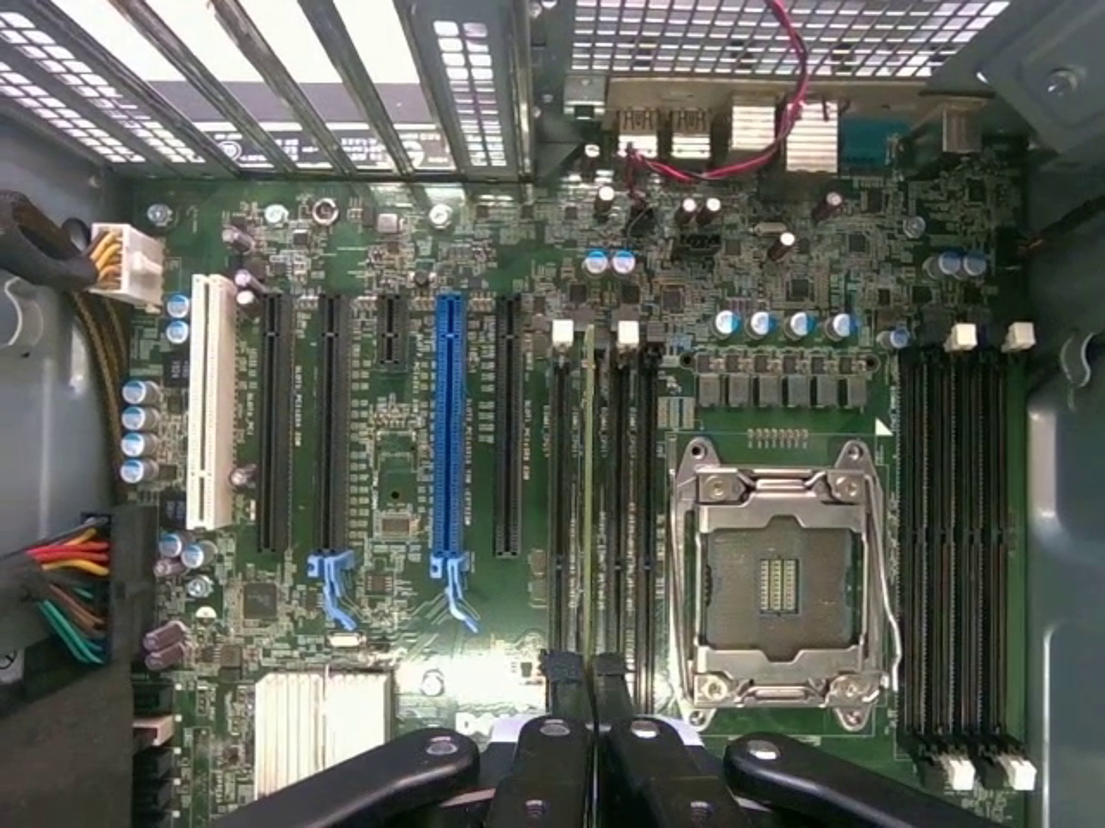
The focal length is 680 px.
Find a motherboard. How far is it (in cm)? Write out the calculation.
Location: (688, 430)
Endpoints: (130, 487), (1023, 483)
Apparent span = sqrt((1023 - 130)^2 + (487 - 483)^2) = 893 px
Physical span: about 32.2 cm
Distance = focal length * physical span / apparent span = 680 * 32.2 / 893 = 24.5 cm
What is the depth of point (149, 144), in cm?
21.7
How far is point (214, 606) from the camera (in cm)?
24.1
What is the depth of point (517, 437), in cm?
24.2
